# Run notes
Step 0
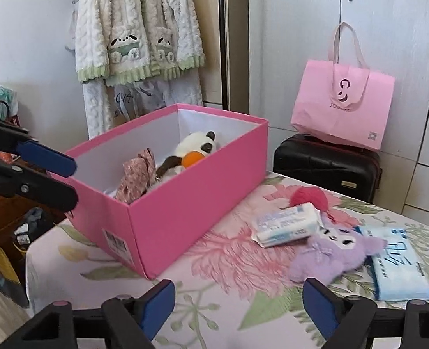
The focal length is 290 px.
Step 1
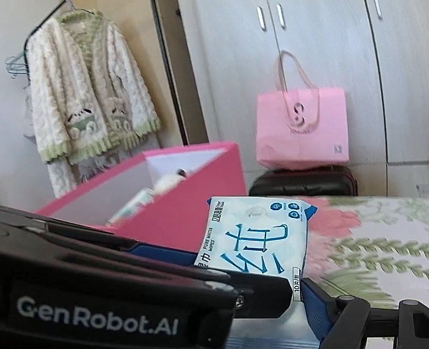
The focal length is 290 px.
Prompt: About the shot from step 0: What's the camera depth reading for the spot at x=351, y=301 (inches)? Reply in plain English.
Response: Looks like 3.4 inches.

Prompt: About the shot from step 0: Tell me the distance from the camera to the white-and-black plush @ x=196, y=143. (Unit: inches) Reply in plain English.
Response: It's 19.2 inches away.

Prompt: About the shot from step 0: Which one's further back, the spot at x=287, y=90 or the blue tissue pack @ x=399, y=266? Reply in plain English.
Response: Farther: the spot at x=287, y=90

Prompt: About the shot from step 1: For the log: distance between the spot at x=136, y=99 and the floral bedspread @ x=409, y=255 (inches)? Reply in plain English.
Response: Estimated: 46.5 inches.

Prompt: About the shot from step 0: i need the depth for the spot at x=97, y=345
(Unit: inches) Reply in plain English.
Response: Approximately 8.8 inches.

